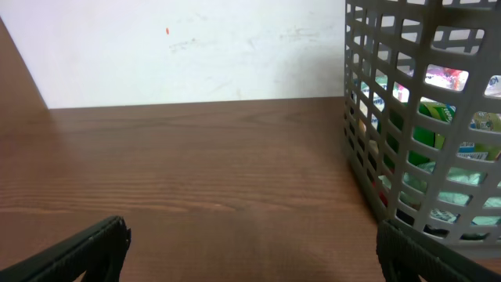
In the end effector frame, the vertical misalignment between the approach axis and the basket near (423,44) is 0.058 metres up.
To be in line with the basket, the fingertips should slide 0.108 metres right.
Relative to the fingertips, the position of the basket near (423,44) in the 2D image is higher.
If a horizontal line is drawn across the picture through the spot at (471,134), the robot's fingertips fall below it.
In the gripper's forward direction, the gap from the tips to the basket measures 0.097 metres.
